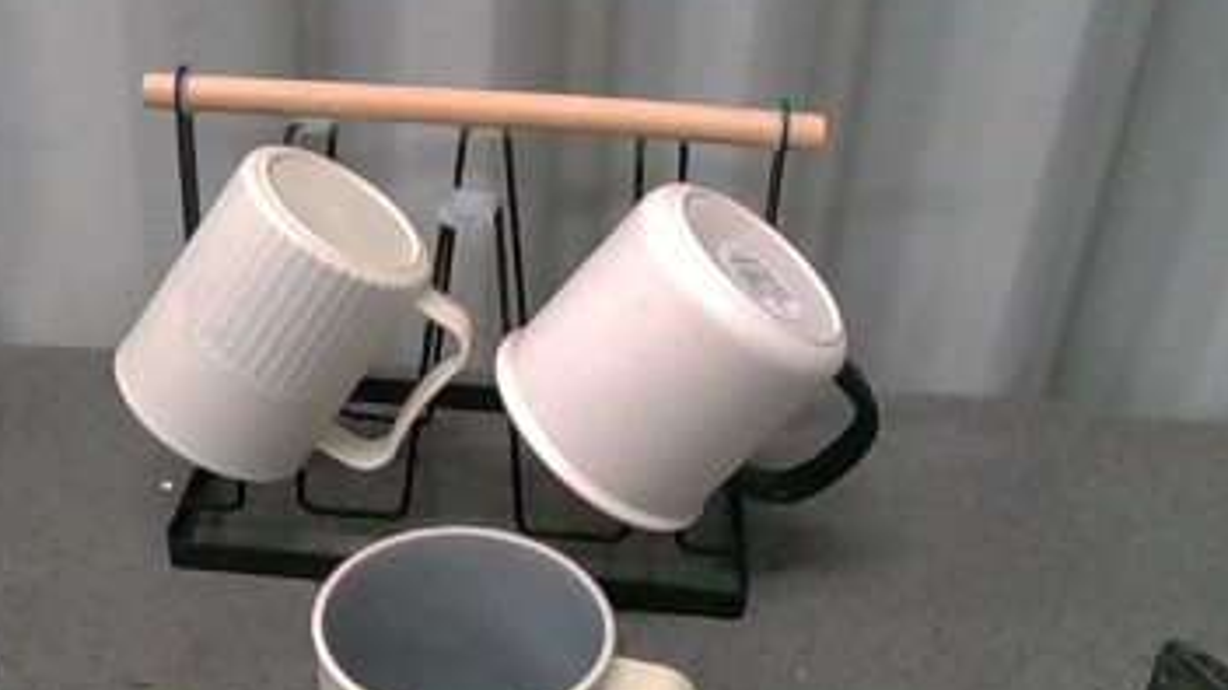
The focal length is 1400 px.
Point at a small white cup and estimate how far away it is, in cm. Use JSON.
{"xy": [690, 337], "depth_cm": 44.4}
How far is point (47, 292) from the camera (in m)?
0.705
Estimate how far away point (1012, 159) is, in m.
0.627
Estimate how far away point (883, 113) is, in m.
0.656
